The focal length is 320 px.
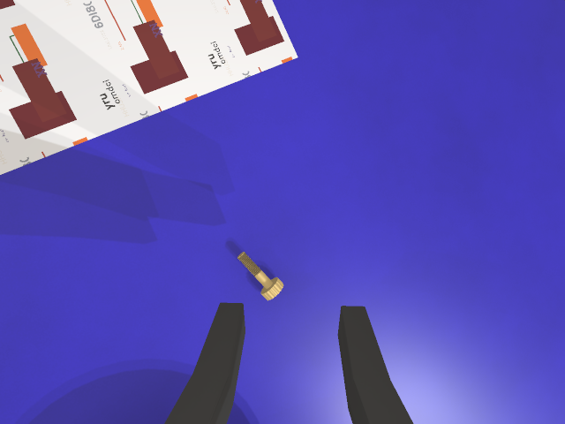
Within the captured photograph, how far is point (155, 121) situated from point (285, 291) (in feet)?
0.363

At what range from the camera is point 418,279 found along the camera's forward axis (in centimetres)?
19.7

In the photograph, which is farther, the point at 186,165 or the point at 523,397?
the point at 523,397

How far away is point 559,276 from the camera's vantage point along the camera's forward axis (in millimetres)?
223

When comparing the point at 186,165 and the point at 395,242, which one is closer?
the point at 186,165

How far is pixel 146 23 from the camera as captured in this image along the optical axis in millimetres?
160

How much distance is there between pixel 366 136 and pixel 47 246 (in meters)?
0.174

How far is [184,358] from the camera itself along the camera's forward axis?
164 mm

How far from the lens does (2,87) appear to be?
0.146 meters

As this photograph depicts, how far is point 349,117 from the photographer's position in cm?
18.6

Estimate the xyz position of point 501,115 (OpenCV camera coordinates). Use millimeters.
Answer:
(144, -64, 213)

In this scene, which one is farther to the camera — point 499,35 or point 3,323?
point 499,35

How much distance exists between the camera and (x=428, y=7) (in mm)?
200

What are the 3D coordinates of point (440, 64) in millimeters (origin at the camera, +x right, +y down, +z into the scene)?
(99, -92, 202)

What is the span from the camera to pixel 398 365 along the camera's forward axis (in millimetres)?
193

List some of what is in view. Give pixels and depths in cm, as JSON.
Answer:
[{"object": "bolt", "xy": [262, 278], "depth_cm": 16.5}]

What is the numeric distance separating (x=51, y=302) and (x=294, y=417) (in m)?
0.136

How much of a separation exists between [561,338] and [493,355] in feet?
0.188
